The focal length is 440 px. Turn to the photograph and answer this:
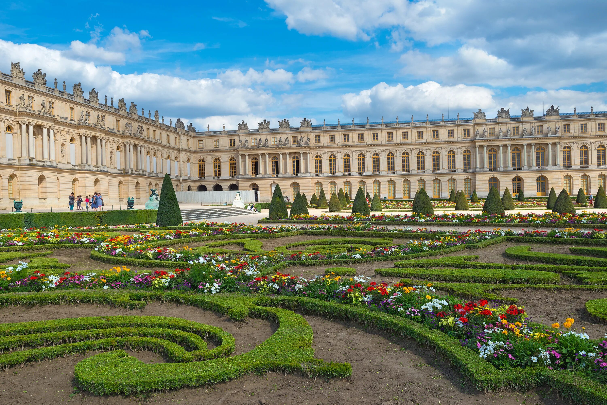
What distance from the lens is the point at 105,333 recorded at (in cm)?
555

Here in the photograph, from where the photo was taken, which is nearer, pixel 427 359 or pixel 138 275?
pixel 427 359

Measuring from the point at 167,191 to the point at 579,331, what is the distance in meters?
18.1

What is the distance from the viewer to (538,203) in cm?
3684

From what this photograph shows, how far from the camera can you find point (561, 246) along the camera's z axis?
12.9 metres

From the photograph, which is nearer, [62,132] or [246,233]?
[246,233]

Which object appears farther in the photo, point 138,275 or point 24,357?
point 138,275

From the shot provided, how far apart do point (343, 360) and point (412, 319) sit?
1287mm

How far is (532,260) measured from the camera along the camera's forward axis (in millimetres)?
10383

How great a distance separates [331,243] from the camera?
13.9 metres

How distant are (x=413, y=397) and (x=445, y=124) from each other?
5773 centimetres

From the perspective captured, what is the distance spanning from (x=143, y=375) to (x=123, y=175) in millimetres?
48244

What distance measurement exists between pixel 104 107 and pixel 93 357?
47.5m

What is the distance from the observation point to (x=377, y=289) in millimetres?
6648

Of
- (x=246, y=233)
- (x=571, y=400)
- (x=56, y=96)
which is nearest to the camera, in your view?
(x=571, y=400)

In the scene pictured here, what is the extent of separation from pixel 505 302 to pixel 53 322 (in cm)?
646

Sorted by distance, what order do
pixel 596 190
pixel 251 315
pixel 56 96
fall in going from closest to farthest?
1. pixel 251 315
2. pixel 56 96
3. pixel 596 190

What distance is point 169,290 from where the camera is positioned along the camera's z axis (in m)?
7.79

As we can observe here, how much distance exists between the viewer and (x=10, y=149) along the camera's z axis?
36.5m

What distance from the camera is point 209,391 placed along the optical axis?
14.1ft

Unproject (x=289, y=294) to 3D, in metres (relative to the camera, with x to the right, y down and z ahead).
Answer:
(-0.23, 1.51, 7.21)

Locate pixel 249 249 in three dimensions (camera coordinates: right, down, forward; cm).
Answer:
(-154, 136, 1262)

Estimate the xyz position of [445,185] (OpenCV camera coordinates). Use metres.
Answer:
(18.91, -2.33, 58.50)
